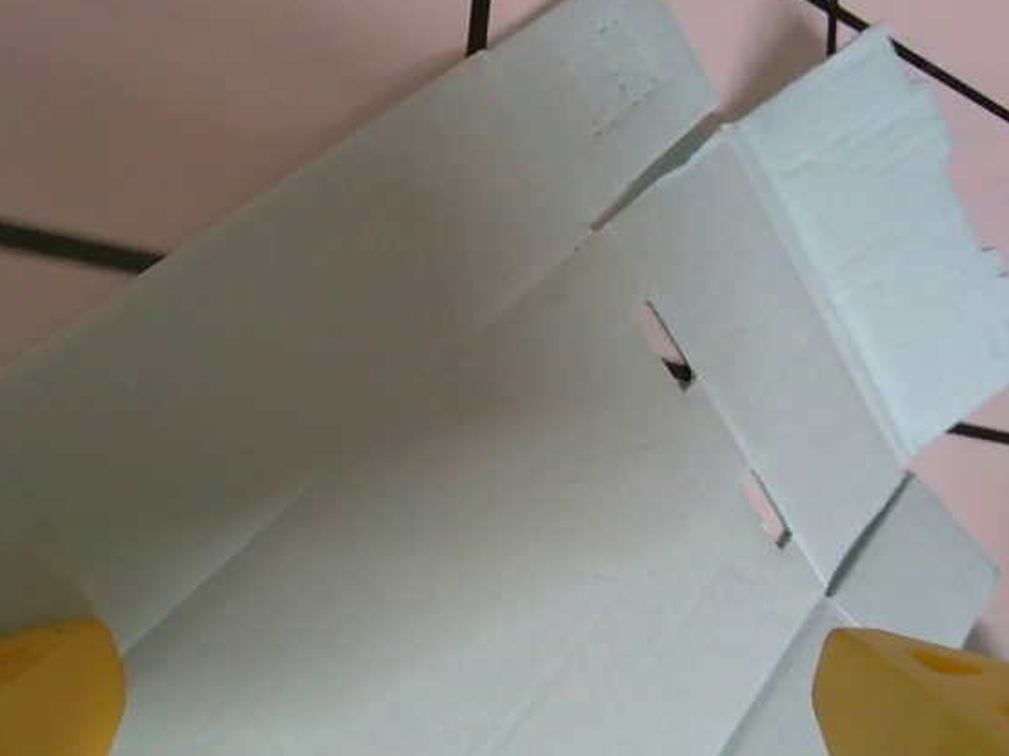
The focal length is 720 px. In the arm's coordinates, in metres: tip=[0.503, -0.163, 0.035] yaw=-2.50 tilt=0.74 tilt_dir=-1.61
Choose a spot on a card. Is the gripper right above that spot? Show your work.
Card: at (477, 506)
Going straight down, the gripper lands at: (386, 625)
Offset right in the image ≈ 0.017 m
Offset up in the image ≈ 0.019 m
Image right, in the arm's axes = (cos(yaw), sin(yaw)) = (cos(-2.50), sin(-2.50)) = (-0.801, -0.598)
Image up, in the arm's axes = (-sin(yaw), cos(yaw)) = (0.598, -0.801)
Move = offset right × image right + offset up × image up = 0.017 × (-0.801, -0.598) + 0.019 × (0.598, -0.801) = (-0.002, -0.025) m
Goal = tip + move = (0.503, -0.163) + (-0.002, -0.025) = (0.501, -0.188) m
Distance to move = √((-0.002)² + (-0.025)²) = 0.025 m
Lined up (within 0.02 m)? 0.025 ≥ 0.02, so no
